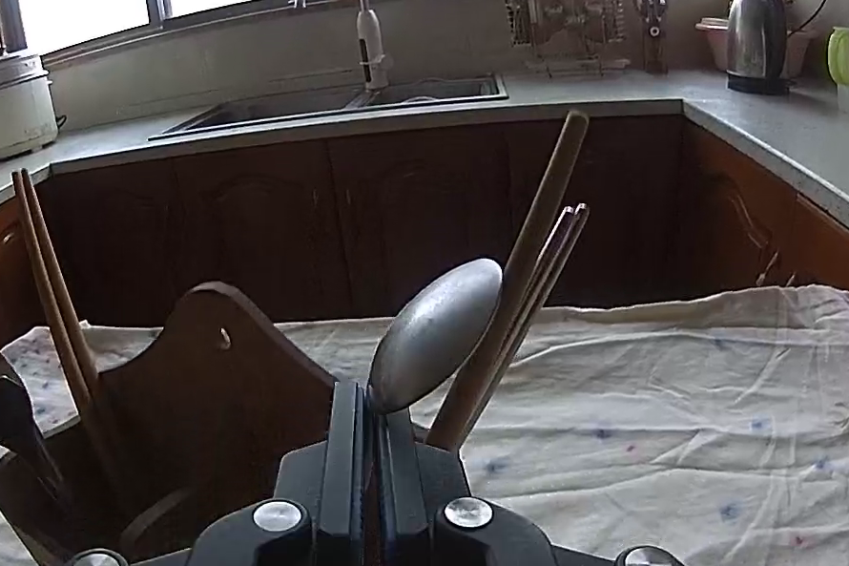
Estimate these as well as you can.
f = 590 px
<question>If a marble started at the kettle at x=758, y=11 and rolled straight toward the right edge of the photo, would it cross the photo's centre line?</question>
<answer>no</answer>
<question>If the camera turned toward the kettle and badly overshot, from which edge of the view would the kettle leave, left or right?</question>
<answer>left</answer>
